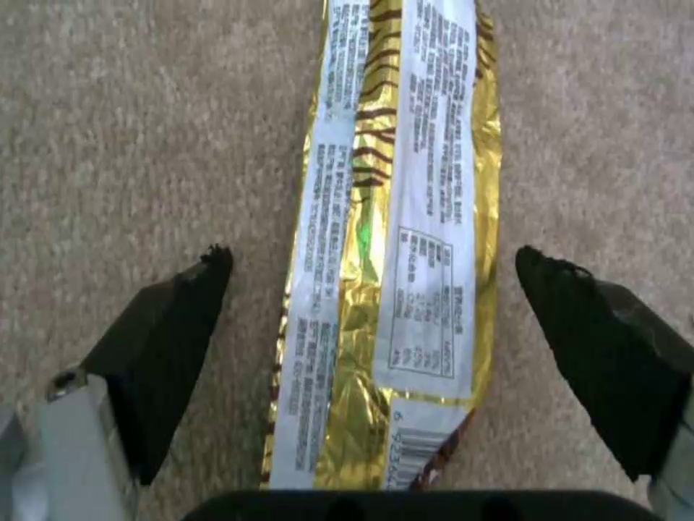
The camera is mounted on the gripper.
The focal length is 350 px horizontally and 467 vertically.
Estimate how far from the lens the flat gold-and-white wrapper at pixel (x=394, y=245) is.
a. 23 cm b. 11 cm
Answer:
b
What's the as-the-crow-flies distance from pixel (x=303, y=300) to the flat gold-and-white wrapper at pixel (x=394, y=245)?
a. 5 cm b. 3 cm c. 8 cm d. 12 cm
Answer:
b
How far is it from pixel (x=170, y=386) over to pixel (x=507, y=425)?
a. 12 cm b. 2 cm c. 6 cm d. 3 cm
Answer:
a
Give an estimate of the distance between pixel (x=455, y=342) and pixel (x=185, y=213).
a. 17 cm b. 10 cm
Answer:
b
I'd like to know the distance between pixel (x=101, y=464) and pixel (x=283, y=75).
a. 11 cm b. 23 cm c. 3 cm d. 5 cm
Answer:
a
